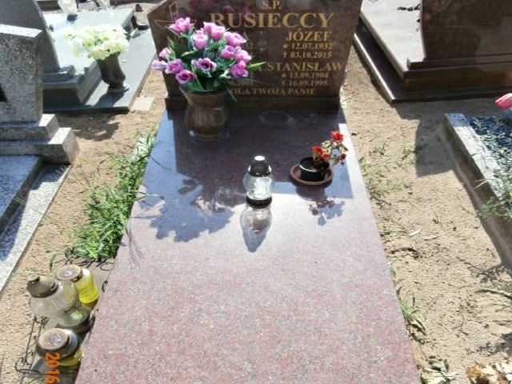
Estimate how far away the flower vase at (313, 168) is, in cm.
130.5
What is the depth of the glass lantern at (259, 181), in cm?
124.3
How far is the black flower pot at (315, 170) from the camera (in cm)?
130.5
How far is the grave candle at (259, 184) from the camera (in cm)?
124.3
